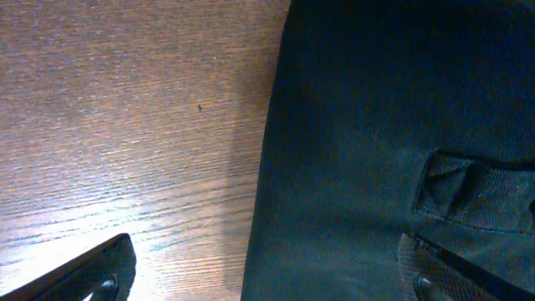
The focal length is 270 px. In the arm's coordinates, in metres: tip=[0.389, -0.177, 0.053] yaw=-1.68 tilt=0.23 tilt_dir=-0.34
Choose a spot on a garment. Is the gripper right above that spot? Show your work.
Garment: pixel (398, 149)
Where the gripper would land: (261, 192)
Offset right in the picture ≈ 0.070 m
Offset up in the picture ≈ 0.025 m
Picture right, in the arm's axes = (cos(yaw), sin(yaw)) = (cos(-1.68), sin(-1.68)) = (-0.109, -0.994)
Picture up, in the arm's axes = (-sin(yaw), cos(yaw)) = (0.994, -0.109)
Move = offset right × picture right + offset up × picture up = 0.070 × (-0.109, -0.994) + 0.025 × (0.994, -0.109) = (0.017, -0.072) m
Target = tip + move = (0.389, -0.177) + (0.017, -0.072) = (0.406, -0.249) m
Distance to move = √(0.017² + (-0.072)²) = 0.074 m
Lined up (within 0.02 m)? 0.074 ≥ 0.02, so no
